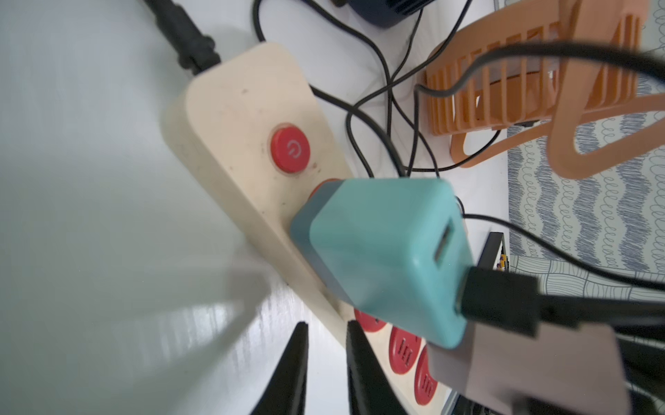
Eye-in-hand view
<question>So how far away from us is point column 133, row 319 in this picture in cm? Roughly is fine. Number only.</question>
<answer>7</answer>
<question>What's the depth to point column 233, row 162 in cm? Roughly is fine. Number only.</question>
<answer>7</answer>
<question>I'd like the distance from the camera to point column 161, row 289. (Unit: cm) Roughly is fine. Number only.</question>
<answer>8</answer>
